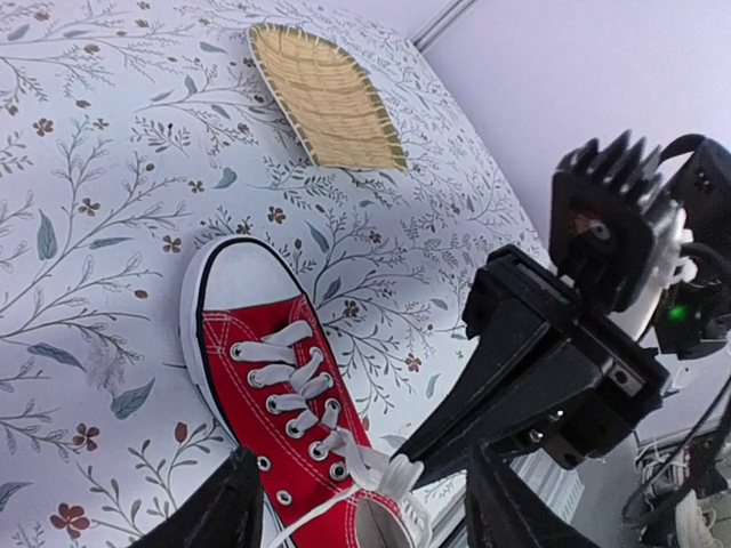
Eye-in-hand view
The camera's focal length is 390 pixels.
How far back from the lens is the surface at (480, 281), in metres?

Roughly 0.164 metres.

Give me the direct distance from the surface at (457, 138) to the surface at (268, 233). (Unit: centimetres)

Around 45.9 centimetres.

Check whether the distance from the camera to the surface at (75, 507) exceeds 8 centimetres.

Yes.

